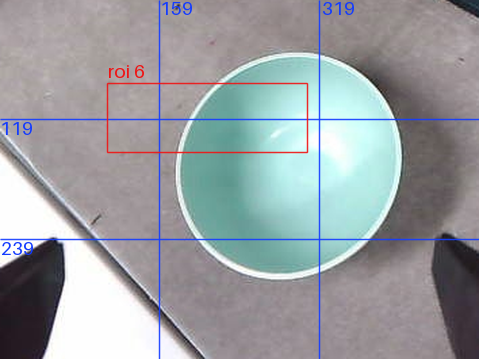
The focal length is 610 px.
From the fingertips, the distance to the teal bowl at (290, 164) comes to 242 mm.
